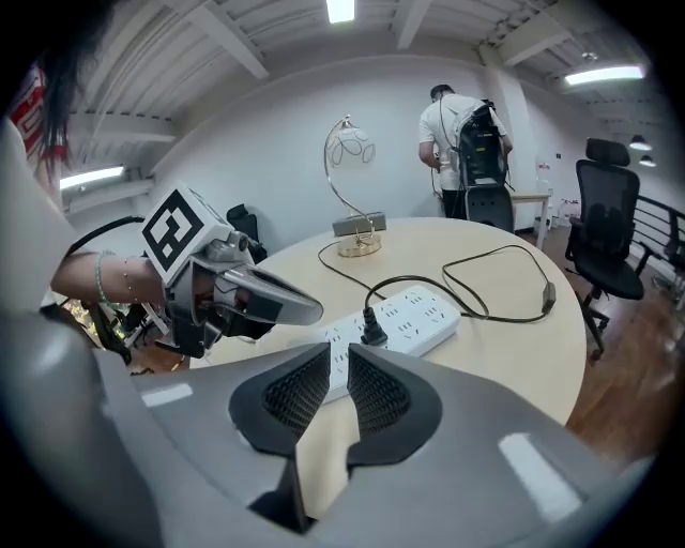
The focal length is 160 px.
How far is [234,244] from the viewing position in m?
0.150

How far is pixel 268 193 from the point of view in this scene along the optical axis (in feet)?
5.536

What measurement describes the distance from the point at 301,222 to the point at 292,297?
5.995 ft

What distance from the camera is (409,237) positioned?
518 mm

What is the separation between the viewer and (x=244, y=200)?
1709 millimetres

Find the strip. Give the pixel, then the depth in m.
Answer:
(412, 318), 0.184 m

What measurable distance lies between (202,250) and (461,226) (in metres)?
0.693

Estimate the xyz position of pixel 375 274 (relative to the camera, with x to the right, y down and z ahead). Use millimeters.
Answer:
(72, 11, 356)

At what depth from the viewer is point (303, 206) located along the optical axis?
68.89 inches

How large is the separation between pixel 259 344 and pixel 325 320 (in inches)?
4.68

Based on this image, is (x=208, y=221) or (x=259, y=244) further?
(x=259, y=244)

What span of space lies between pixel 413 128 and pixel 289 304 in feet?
7.157

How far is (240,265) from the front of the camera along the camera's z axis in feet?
0.496

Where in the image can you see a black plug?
(373, 328)

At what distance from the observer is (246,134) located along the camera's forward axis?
138.7 cm

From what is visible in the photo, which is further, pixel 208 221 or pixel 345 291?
pixel 345 291

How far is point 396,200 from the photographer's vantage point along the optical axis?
5.617 feet

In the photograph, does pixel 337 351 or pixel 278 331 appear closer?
pixel 337 351

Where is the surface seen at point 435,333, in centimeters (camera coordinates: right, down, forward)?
(10.3, 7.1, 15.9)
